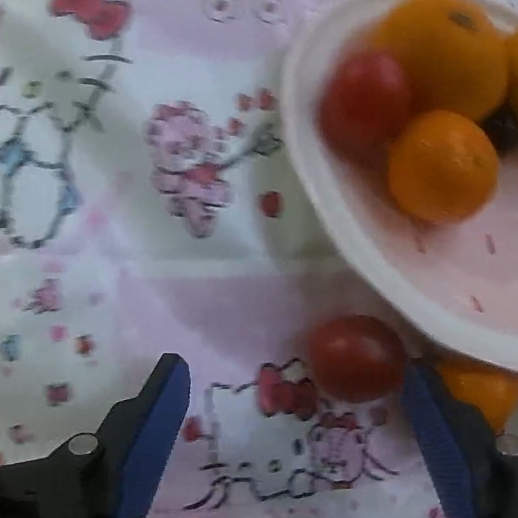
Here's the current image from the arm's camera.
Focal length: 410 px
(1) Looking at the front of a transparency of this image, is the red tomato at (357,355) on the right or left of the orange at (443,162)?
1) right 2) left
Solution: 2
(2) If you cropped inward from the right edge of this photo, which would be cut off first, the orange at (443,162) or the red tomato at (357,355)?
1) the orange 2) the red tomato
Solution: 1
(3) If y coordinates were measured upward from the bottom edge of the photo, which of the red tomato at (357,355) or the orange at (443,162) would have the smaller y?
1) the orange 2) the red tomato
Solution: 2
